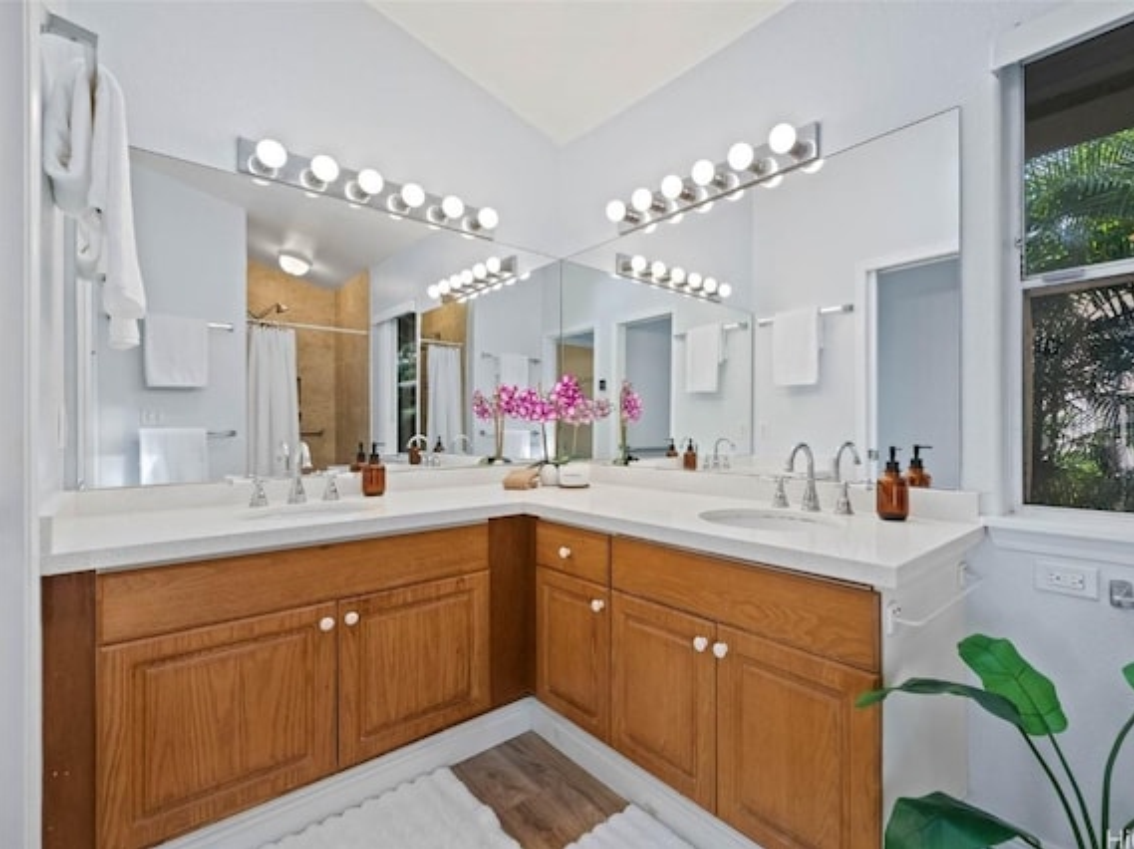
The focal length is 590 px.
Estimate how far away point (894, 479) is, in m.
1.634
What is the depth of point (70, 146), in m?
1.341
